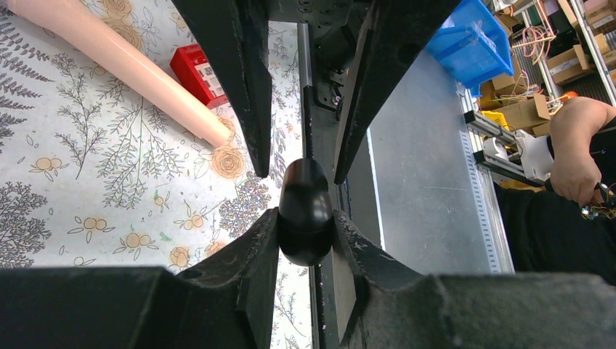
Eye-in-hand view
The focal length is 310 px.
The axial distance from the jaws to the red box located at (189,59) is 23 cm.
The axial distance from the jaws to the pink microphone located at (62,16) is 20 cm.
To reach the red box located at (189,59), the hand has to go left.
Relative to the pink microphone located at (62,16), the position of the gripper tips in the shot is lower.
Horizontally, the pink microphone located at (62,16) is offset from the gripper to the left.
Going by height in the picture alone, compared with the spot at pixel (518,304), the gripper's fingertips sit higher.
